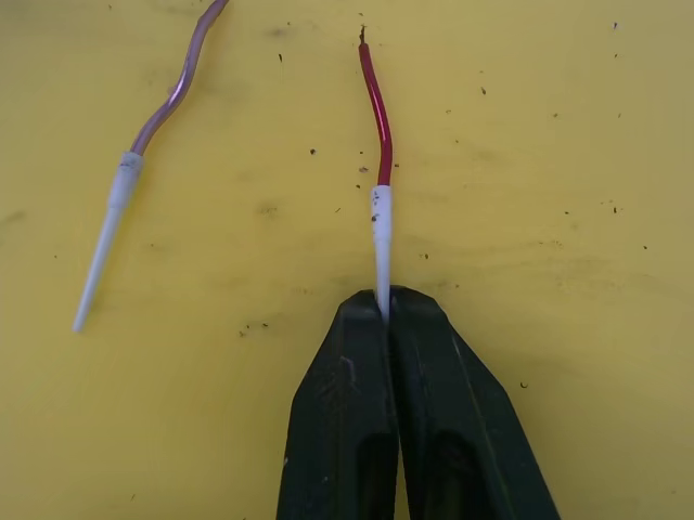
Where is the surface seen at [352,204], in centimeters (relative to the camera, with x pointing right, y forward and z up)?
(0.1, 11.3, 1.5)

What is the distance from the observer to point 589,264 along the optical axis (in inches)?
4.44

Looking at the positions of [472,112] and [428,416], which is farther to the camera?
[472,112]

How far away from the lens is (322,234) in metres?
0.110

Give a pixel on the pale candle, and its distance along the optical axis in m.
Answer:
(126, 177), 0.109 m

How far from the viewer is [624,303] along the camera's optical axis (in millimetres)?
110

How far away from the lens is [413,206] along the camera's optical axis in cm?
11.4

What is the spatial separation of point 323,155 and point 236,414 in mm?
70

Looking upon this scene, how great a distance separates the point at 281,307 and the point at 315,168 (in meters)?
0.039

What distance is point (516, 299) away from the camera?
0.354 feet

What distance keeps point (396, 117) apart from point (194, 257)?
6.9cm

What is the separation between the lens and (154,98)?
0.393ft

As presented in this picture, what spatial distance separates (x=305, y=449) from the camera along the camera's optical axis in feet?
0.200

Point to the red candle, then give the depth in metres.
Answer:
(381, 119), 0.121 metres

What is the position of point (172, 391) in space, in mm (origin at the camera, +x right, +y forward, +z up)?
(-39, 94, -29)

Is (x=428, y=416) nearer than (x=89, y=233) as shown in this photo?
Yes

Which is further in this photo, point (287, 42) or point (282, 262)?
point (287, 42)

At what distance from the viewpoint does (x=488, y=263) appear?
0.363 feet
